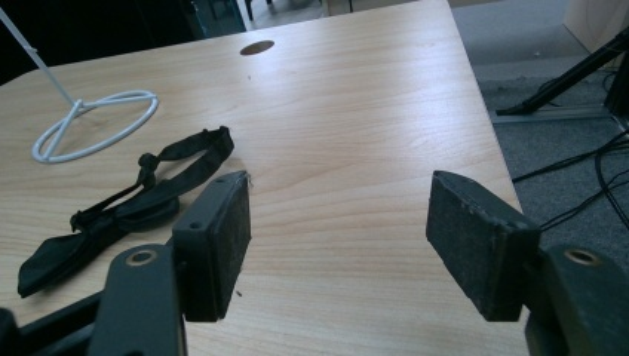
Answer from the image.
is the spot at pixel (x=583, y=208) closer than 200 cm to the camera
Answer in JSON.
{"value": true}

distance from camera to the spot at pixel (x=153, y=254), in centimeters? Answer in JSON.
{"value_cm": 6.7}

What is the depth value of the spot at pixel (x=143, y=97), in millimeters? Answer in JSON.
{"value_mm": 366}

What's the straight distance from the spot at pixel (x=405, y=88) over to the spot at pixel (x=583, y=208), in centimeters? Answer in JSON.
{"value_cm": 92.9}

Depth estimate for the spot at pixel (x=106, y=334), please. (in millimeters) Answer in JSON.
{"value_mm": 49}

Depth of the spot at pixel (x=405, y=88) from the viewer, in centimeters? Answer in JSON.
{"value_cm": 27.2}

